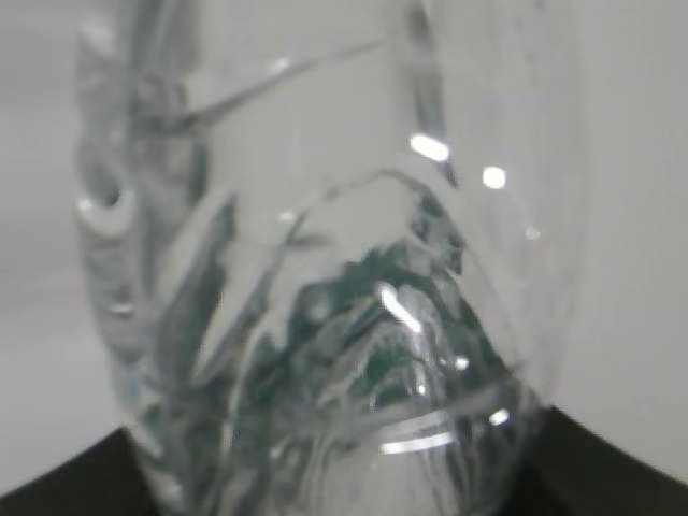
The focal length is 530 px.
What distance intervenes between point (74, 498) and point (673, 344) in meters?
0.38

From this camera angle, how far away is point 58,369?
277 mm

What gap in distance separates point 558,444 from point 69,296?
10.35 inches

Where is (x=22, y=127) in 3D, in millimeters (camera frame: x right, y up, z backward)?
(-145, 50, -239)

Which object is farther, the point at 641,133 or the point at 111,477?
the point at 641,133

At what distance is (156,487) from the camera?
6.4 centimetres

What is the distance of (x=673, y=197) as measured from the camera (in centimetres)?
34.4

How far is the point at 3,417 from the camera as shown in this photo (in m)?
0.26

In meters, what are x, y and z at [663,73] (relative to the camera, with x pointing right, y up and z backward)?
(0.202, 0.106, -0.339)

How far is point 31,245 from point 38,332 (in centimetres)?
4.5

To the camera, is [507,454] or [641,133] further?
[641,133]

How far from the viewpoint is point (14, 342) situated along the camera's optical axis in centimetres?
25.4

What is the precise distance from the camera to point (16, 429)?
264 mm

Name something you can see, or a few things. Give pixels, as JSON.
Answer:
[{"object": "clear ribbed bottle", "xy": [324, 270]}]

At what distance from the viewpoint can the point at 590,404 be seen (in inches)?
14.50

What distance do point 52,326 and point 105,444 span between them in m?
0.23

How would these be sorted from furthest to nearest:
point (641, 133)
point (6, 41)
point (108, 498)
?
point (641, 133), point (6, 41), point (108, 498)

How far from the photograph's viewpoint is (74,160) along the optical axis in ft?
0.85
